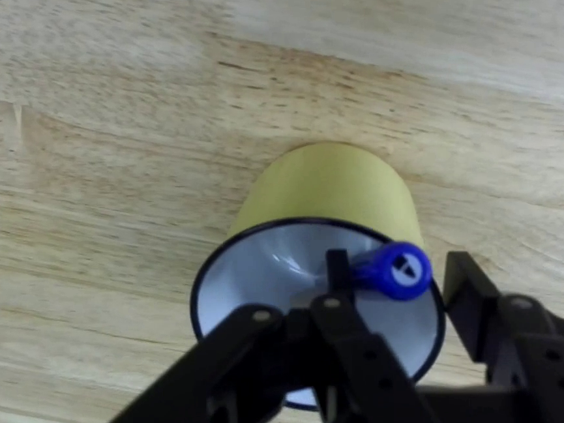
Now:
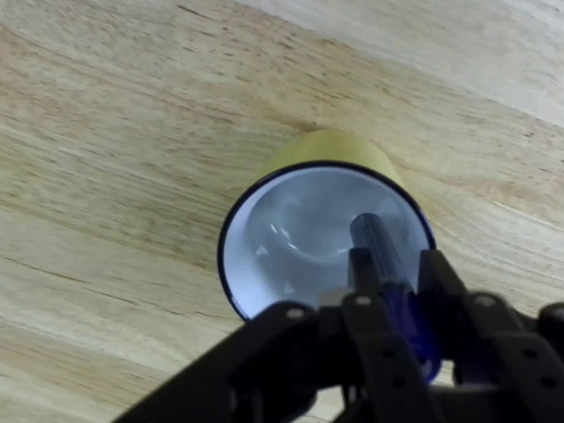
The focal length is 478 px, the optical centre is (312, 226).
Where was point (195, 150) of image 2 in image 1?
hidden
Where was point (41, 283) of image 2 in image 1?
[124, 348]
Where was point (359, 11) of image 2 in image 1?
[427, 34]
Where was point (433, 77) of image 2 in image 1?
[524, 94]
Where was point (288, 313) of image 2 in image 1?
on the gripper
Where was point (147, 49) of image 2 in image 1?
[192, 114]
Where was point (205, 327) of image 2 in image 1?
hidden
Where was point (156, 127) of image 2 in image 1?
[214, 190]
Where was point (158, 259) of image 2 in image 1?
hidden
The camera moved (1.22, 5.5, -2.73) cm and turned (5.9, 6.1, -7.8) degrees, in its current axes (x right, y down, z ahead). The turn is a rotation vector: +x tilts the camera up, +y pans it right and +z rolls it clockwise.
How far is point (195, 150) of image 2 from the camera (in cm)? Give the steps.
Match in image 1: hidden, so can't triangulate
Depth ≈ 27.9 cm
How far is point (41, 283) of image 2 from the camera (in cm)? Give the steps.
Match in image 1: (124, 348)
Lens distortion: small
Corrected for the turn = (124, 348) rotated by (-5.9, -6.1, 7.8) degrees = (36, 377)
Shift in y = 377 - 283 = 94 px
Pixels from centre = 377 - 226 = 151 px
Depth = (focal length · move down - pixels from centre · move ahead) / shift = (478 · 5.5 - 151 · (-2.73)) / 94 = (2629 - (-412.23)) / 94 = 3041.23 / 94 = 32.4 cm
